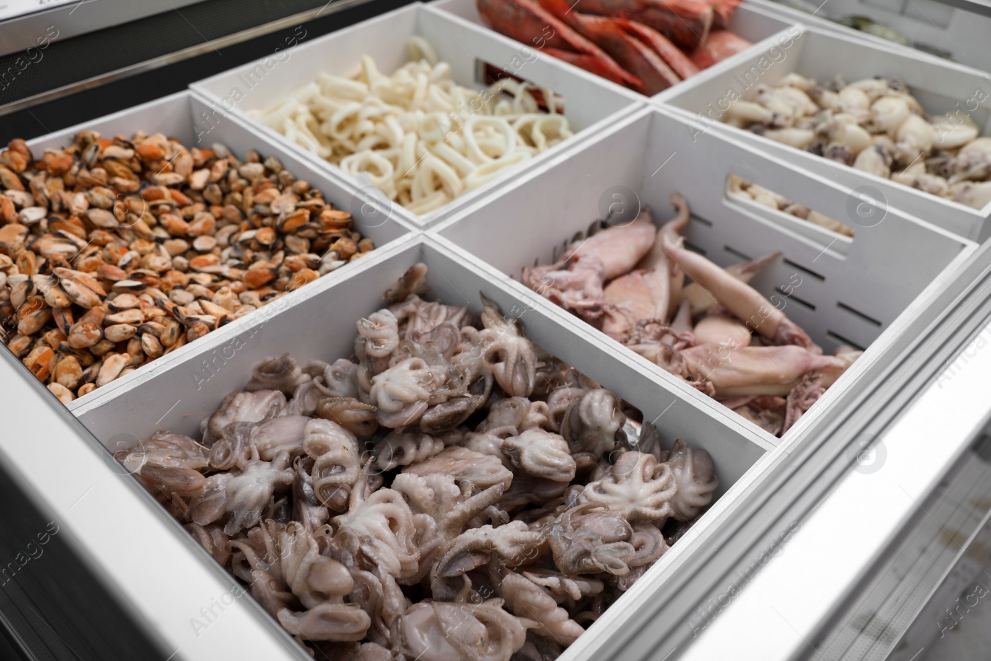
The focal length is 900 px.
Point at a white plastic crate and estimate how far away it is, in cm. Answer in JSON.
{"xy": [724, 235], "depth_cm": 74.6}
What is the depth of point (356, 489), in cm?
47.3
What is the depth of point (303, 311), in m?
0.572
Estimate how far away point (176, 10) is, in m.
0.744
